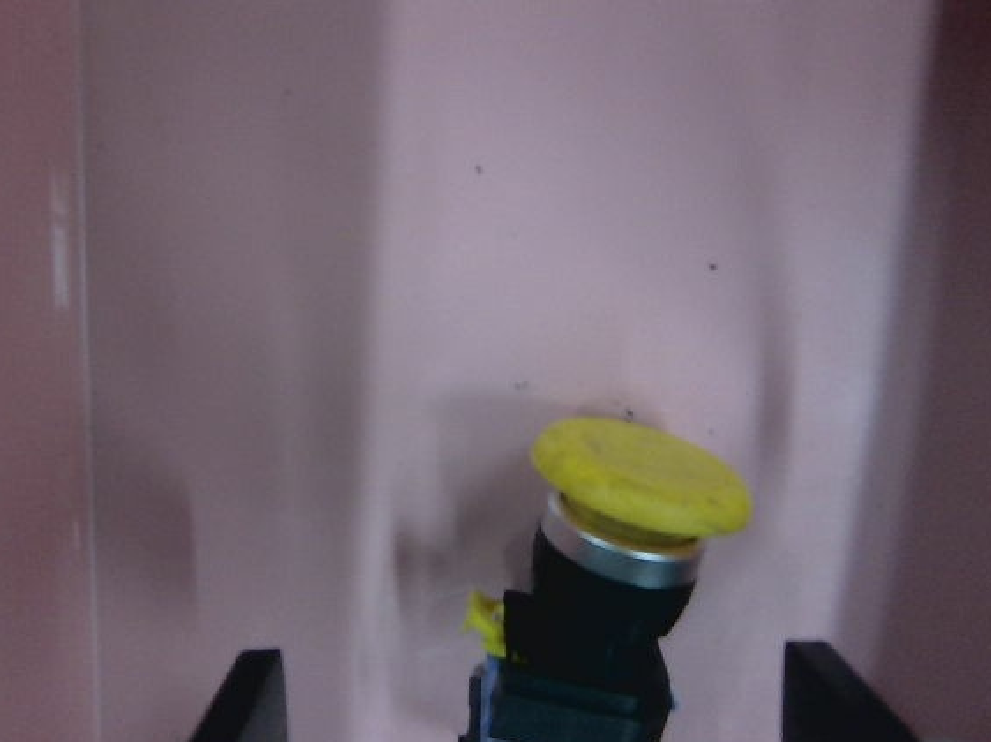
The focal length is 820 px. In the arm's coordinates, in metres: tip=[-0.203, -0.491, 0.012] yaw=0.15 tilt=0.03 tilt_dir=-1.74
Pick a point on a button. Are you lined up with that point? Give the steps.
Button: pixel (616, 577)
Spot straight below the gripper: (528, 663)
Error right in the image ≈ 0.013 m
Error up in the image ≈ 0.026 m
Image right, in the arm's axes = (cos(yaw), sin(yaw)) = (cos(0.15), sin(0.15)) = (0.989, 0.149)
Image up, in the arm's axes = (-sin(yaw), cos(yaw)) = (-0.149, 0.989)
Move = error right × image right + error up × image up = 0.013 × (0.989, 0.149) + 0.026 × (-0.149, 0.989) = (0.009, 0.028) m
Target = tip + move = (-0.203, -0.491) + (0.009, 0.028) = (-0.194, -0.463) m
Length of the move = √(0.009² + 0.028²) = 0.029 m
Lined up (within 0.02 m)? 0.029 ≥ 0.02, so no
